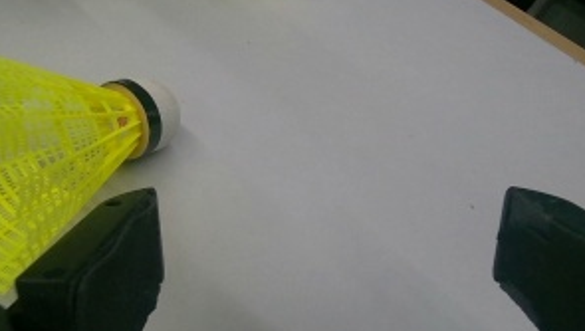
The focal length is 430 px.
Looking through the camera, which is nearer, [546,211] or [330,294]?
[546,211]

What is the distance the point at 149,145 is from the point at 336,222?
0.07 meters

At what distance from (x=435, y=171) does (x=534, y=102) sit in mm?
120

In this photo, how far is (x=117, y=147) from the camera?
132 mm

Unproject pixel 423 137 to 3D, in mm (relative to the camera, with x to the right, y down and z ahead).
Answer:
(65, -14, 216)

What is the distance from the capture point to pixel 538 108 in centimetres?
27.1

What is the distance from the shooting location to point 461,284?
6.42 inches

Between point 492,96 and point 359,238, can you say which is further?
point 492,96

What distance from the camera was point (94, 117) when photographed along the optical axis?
12.2cm

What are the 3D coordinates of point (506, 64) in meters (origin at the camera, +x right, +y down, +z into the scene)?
(0.147, -0.069, 0.297)

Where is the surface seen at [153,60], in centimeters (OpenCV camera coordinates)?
(-6.3, -4.8, 19.8)

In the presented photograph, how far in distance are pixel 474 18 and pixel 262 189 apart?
10.04 inches

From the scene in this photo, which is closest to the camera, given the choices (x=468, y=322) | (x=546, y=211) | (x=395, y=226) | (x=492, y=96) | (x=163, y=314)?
(x=546, y=211)

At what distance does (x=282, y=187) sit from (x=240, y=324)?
0.06 m

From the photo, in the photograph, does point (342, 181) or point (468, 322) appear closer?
point (468, 322)

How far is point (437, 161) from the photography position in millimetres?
207

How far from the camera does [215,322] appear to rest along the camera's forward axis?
0.13 m

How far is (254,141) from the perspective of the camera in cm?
18.2

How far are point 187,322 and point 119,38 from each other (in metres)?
0.14

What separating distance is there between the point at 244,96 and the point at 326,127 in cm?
4.0

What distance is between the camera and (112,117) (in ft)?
0.42

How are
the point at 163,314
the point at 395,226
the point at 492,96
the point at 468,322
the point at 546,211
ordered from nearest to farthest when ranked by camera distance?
the point at 546,211 → the point at 163,314 → the point at 468,322 → the point at 395,226 → the point at 492,96

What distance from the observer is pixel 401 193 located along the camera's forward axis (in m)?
0.19
